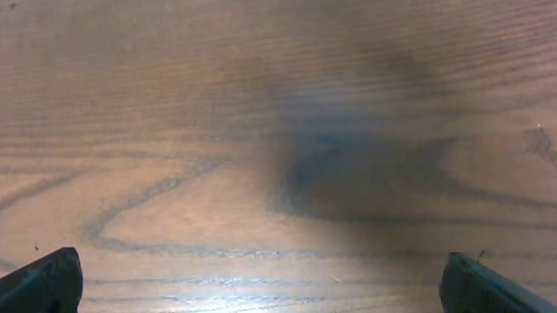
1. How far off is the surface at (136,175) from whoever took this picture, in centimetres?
26.2 cm
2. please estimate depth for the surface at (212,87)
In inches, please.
10.8 in
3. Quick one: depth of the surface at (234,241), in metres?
0.245 m
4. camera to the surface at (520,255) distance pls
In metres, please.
0.229 m
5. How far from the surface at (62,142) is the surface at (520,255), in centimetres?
32.5 cm
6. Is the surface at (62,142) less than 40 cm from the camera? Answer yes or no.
yes
